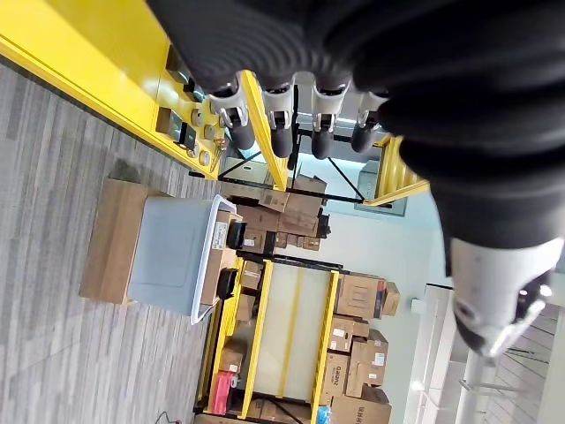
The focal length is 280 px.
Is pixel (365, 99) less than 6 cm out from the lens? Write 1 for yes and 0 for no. 0
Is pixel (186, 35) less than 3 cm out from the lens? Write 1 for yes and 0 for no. 0
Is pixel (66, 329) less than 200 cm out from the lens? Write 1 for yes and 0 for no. 1
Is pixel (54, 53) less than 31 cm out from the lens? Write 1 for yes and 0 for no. 0
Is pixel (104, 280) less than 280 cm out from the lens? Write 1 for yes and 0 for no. 1
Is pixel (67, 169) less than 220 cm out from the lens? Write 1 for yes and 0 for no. 1
